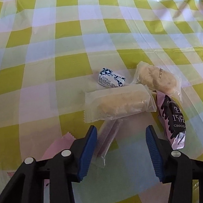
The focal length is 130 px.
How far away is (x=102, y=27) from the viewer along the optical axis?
0.26 meters

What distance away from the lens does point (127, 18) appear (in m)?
0.28

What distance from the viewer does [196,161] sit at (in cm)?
6.3

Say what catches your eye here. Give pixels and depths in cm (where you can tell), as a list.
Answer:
- slim clear-wrapped stick [109,136]
- checked tablecloth [37,45]: 21.3 cm

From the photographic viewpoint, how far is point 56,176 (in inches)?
2.36

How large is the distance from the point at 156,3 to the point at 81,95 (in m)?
0.40

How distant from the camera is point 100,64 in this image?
20.2 cm

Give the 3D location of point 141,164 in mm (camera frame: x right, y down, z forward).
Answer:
(41, 70, 124)

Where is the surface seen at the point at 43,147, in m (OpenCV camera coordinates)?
(-0.066, 0.051, 0.128)

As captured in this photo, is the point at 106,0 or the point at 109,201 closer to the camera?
the point at 109,201

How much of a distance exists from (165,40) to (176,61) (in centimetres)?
7.4

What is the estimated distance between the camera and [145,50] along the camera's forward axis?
0.24 metres

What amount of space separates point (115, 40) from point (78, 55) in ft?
0.28

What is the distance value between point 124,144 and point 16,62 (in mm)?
220

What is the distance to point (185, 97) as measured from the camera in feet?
0.58

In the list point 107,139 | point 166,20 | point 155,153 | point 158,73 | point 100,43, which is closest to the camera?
point 155,153

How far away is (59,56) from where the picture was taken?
20.5 centimetres

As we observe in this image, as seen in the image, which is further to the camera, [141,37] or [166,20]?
[166,20]
